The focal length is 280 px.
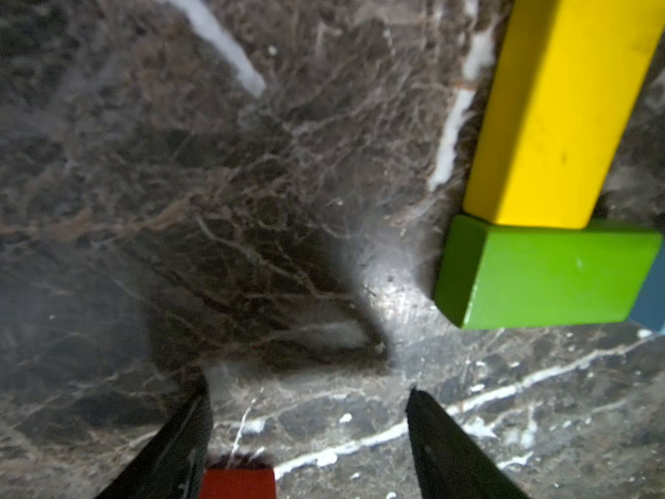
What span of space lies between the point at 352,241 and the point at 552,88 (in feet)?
0.187

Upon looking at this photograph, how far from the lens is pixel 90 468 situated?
90 mm

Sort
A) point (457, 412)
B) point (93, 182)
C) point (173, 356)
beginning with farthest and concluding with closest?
point (457, 412) → point (173, 356) → point (93, 182)

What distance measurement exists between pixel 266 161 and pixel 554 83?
0.069m

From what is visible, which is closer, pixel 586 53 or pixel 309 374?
pixel 586 53

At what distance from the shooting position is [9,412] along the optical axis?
3.03 inches

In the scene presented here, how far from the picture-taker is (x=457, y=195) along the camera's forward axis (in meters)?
0.090

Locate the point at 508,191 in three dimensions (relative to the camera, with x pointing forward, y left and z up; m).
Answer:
(0.076, -0.044, 0.014)

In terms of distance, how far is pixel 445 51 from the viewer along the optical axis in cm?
7.5

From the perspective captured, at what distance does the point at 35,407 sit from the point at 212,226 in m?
0.077

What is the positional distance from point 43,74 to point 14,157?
1.9cm

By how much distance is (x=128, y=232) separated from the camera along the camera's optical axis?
0.227 feet

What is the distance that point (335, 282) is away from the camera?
0.089 meters

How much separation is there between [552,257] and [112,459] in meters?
0.151

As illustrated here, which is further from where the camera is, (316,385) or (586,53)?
(316,385)

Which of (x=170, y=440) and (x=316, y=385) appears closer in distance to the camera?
(x=170, y=440)

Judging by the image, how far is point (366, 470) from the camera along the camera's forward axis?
12.3cm

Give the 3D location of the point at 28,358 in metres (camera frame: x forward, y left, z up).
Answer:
(0.073, 0.087, -0.029)

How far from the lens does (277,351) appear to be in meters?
0.093

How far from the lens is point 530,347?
12.0 centimetres

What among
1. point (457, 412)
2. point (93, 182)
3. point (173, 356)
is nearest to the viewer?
point (93, 182)

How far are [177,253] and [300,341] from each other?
4.6 centimetres

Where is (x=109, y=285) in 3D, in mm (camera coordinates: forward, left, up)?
(72, 61, -9)
